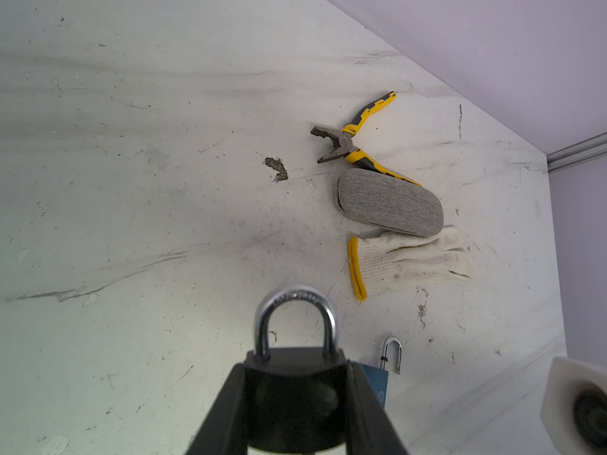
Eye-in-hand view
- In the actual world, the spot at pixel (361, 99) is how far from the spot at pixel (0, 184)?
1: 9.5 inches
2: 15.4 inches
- 2
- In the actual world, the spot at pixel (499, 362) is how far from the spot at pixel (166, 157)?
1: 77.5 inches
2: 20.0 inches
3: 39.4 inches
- 2
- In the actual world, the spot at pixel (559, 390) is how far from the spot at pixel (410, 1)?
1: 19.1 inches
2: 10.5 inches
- 1
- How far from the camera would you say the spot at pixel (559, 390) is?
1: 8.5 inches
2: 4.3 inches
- 2
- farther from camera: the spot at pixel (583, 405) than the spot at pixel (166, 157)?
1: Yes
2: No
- 2
